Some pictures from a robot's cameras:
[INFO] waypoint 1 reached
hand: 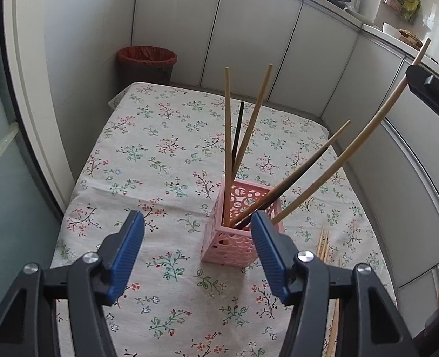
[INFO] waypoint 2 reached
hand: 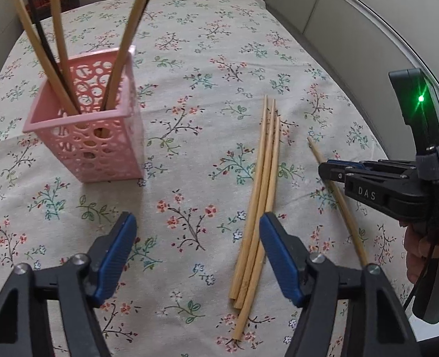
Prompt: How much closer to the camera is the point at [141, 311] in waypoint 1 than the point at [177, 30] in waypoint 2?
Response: 0.086 metres.

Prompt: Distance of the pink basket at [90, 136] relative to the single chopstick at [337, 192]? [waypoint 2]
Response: ~0.247 metres.

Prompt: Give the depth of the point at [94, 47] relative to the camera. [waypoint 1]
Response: ~0.511 metres.

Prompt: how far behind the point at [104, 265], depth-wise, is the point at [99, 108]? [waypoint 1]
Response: ~0.628 metres.

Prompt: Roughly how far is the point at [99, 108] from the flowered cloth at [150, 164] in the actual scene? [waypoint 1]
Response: ~0.530 metres.

